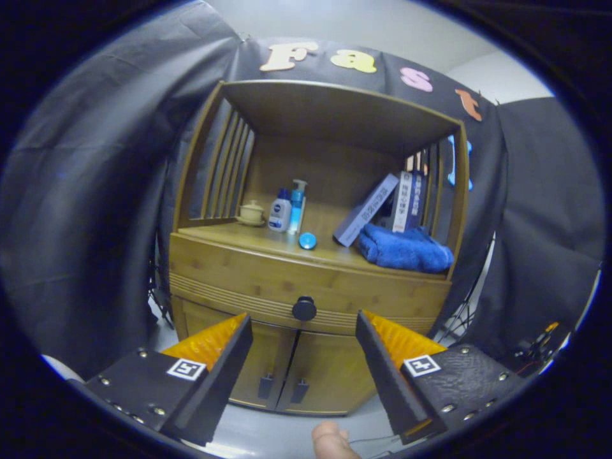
Prompt: Which is nearest the camera out of the blue towel at pixel <406, 250> and the small lidded cup at pixel <250, 213>?
Response: Going with the blue towel.

Prompt: Determine whether the blue round lid at pixel <307, 240> or point <407, 155> is closer to the camera.
Response: Going with the blue round lid at pixel <307, 240>.

Prompt: How far does the camera sit from point <261, 83>?
Response: It's 0.320 meters away.

